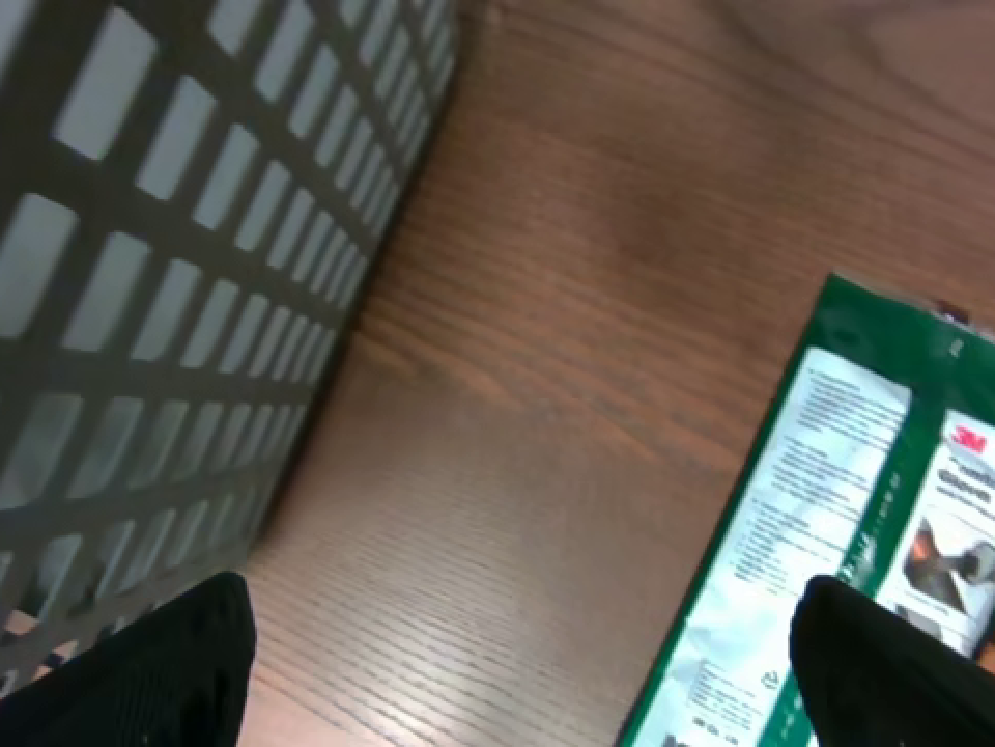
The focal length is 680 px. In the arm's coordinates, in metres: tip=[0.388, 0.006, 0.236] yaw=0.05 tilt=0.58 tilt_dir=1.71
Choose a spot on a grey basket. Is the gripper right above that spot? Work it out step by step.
Grey basket: pixel (131, 162)
Spot straight below the gripper: (542, 503)
Offset right in the picture ≈ -0.077 m
Offset up in the picture ≈ 0.078 m
Picture right, in the arm's axes = (cos(yaw), sin(yaw)) = (cos(0.05), sin(0.05)) = (0.999, 0.050)
Picture up, in the arm's axes = (-sin(yaw), cos(yaw)) = (-0.050, 0.999)
Move = offset right × picture right + offset up × picture up = -0.077 × (0.999, 0.050) + 0.078 × (-0.050, 0.999) = (-0.081, 0.074) m
New position = tip + move = (0.388, 0.006) + (-0.081, 0.074) = (0.307, 0.080) m
Distance to move = √((-0.081)² + 0.074²) = 0.110 m
Lined up (within 0.02 m)? 0.110 ≥ 0.02, so no
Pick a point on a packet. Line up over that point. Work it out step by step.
Packet: pixel (919, 443)
Spot straight below the gripper: (542, 503)
Offset right in the picture ≈ 0.178 m
Offset up in the picture ≈ 0.031 m
Picture right, in the arm's axes = (cos(yaw), sin(yaw)) = (cos(0.05), sin(0.05)) = (0.999, 0.050)
Picture up, in the arm's axes = (-sin(yaw), cos(yaw)) = (-0.050, 0.999)
Move = offset right × picture right + offset up × picture up = 0.178 × (0.999, 0.050) + 0.031 × (-0.050, 0.999) = (0.176, 0.040) m
New position = tip + move = (0.388, 0.006) + (0.176, 0.040) = (0.564, 0.046) m
Distance to move = √(0.176² + 0.040²) = 0.180 m
Lined up before moving (within 0.02 m)? 0.180 ≥ 0.02, so no
